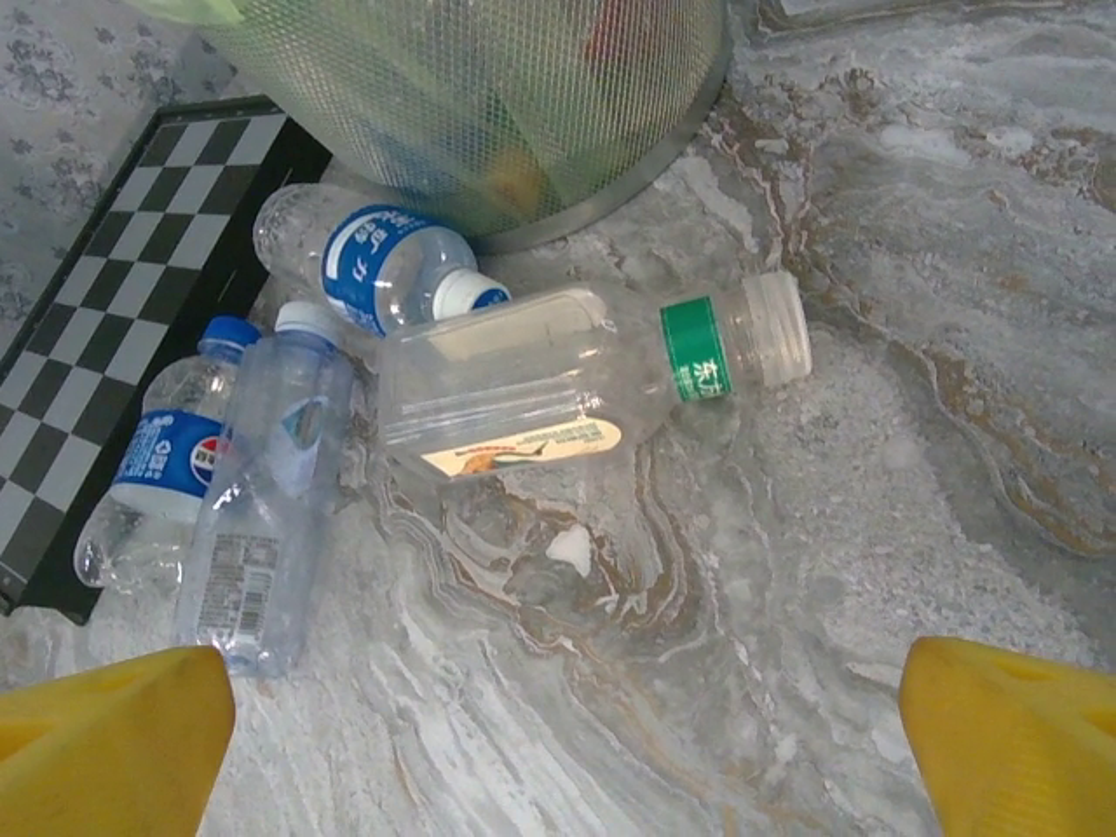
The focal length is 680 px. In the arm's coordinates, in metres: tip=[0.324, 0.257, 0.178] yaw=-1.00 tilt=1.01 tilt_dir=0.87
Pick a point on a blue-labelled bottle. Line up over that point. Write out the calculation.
Blue-labelled bottle: pixel (133, 541)
Going straight down, the gripper lands at: (779, 739)
Offset right in the picture ≈ -0.299 m
Offset up in the picture ≈ 0.101 m
Picture right, in the arm's axes = (cos(yaw), sin(yaw)) = (cos(-1.00), sin(-1.00)) = (0.540, -0.841)
Picture up, in the arm's axes = (-sin(yaw), cos(yaw)) = (0.841, 0.540)
Move = offset right × picture right + offset up × picture up = -0.299 × (0.540, -0.841) + 0.101 × (0.841, 0.540) = (-0.077, 0.306) m
Target = tip + move = (0.324, 0.257) + (-0.077, 0.306) = (0.247, 0.563) m
Distance to move = √((-0.077)² + 0.306²) = 0.316 m
Lined up before moving (within 0.02 m)? 0.316 ≥ 0.02, so no
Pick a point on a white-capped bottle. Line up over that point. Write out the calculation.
White-capped bottle: pixel (389, 269)
Going straight down, the gripper lands at: (779, 739)
Offset right in the picture ≈ -0.125 m
Offset up in the picture ≈ 0.192 m
Picture right, in the arm's axes = (cos(yaw), sin(yaw)) = (cos(-1.00), sin(-1.00)) = (0.540, -0.841)
Picture up, in the arm's axes = (-sin(yaw), cos(yaw)) = (0.841, 0.540)
Move = offset right × picture right + offset up × picture up = -0.125 × (0.540, -0.841) + 0.192 × (0.841, 0.540) = (0.094, 0.209) m
Target = tip + move = (0.324, 0.257) + (0.094, 0.209) = (0.418, 0.466) m
Distance to move = √(0.094² + 0.209²) = 0.229 m
Lined up before moving (within 0.02 m)? 0.229 ≥ 0.02, so no
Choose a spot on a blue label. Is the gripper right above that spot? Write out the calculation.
Blue label: pixel (171, 452)
Going straight down, the gripper lands at: (779, 739)
Offset right in the picture ≈ -0.261 m
Offset up in the picture ≈ 0.137 m
Picture right, in the arm's axes = (cos(yaw), sin(yaw)) = (cos(-1.00), sin(-1.00)) = (0.540, -0.841)
Picture up, in the arm's axes = (-sin(yaw), cos(yaw)) = (0.841, 0.540)
Move = offset right × picture right + offset up × picture up = -0.261 × (0.540, -0.841) + 0.137 × (0.841, 0.540) = (-0.026, 0.293) m
Target = tip + move = (0.324, 0.257) + (-0.026, 0.293) = (0.298, 0.550) m
Distance to move = √((-0.026)² + 0.293²) = 0.294 m
Lined up (within 0.02 m)? 0.294 ≥ 0.02, so no
